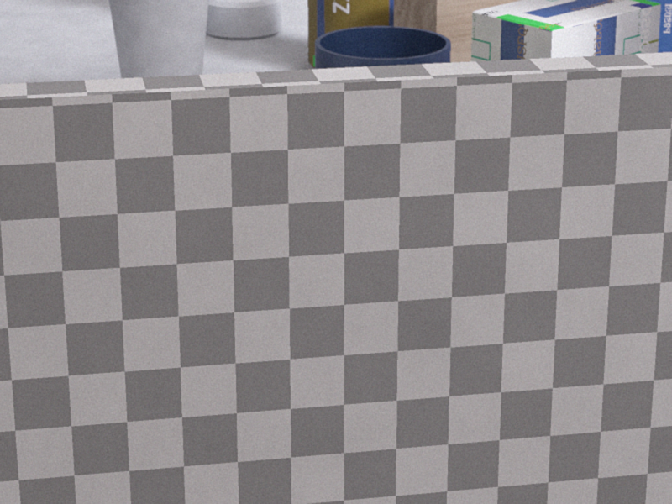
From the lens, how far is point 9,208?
62.4cm

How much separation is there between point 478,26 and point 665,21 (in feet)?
1.36

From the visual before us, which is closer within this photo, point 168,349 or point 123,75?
point 168,349

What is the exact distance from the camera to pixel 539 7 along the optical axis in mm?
1048

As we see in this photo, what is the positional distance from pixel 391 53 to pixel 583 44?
26.4cm

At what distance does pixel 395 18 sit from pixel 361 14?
4.1cm

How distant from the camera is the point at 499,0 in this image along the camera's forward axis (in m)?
1.42

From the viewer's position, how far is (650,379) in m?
0.69

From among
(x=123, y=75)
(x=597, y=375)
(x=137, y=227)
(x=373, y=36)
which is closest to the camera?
(x=137, y=227)

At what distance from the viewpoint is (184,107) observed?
62.2 cm

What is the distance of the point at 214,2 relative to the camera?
1.60 m

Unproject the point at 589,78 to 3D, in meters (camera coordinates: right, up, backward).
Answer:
(0.091, 0.062, -0.645)

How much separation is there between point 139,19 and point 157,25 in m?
0.01

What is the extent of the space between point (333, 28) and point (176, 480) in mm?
849

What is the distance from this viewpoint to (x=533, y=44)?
1.01 m

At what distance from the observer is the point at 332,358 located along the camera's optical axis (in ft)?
2.19

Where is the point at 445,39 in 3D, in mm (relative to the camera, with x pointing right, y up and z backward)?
(74, 144, -1223)

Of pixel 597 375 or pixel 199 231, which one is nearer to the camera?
pixel 199 231

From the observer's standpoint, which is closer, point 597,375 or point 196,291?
point 196,291

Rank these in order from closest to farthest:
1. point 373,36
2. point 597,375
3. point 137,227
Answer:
point 137,227
point 597,375
point 373,36

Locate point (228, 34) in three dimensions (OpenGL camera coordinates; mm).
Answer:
(-96, 194, -1606)

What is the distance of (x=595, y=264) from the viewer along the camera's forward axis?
67.2 cm
